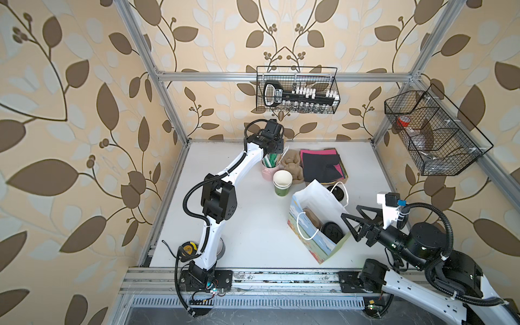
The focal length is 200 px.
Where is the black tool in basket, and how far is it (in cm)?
(273, 94), 85.5 cm
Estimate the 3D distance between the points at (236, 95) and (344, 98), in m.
0.566
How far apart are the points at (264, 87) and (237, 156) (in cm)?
36.3
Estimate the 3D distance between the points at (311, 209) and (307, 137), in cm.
52.5
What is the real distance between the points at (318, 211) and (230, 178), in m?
0.434
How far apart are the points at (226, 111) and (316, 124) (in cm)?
52.5
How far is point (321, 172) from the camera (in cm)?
99.6
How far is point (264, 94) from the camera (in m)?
0.860
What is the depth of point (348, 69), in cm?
91.9
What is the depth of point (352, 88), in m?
0.986
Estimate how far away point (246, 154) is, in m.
0.634
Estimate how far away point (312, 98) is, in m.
0.836
